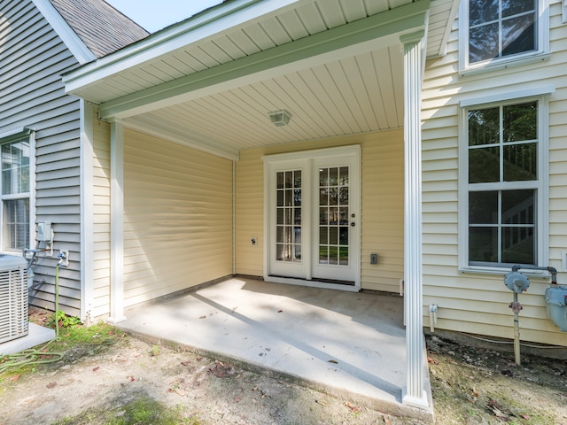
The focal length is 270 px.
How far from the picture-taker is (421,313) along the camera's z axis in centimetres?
171

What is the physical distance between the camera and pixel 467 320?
2570mm

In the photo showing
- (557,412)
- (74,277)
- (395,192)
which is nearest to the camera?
(557,412)

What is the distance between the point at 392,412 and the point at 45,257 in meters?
4.05

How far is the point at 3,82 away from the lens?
12.5 feet

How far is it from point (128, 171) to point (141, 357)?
2.13m

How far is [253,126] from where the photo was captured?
3844 mm

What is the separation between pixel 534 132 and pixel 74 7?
18.3 ft

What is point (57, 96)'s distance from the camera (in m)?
3.20

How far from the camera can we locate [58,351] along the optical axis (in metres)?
2.52

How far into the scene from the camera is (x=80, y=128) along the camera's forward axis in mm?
2963

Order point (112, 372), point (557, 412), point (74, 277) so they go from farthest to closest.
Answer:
1. point (74, 277)
2. point (112, 372)
3. point (557, 412)

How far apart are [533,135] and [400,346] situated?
7.43 feet

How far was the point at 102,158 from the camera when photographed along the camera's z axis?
3.06 meters

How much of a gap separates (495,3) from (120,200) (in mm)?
4446

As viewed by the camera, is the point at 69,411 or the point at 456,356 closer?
the point at 69,411

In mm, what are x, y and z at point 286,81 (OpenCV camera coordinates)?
(30, -1278, 2596)

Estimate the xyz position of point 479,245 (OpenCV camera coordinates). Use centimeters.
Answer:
(192, 33, 260)

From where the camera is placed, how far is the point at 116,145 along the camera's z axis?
10.2ft

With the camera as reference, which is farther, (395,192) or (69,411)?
(395,192)

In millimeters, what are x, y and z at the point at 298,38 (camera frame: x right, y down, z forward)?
(108, -1285, 1959)

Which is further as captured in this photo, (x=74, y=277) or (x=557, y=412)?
(x=74, y=277)

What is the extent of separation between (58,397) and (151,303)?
1.68 meters
